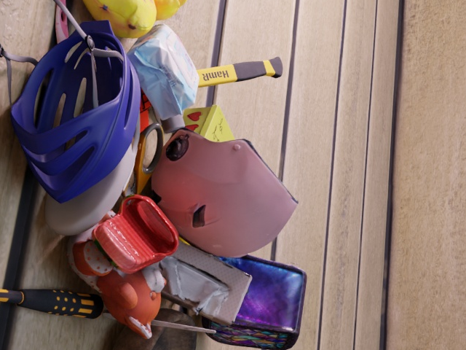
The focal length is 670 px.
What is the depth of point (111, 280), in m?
0.89
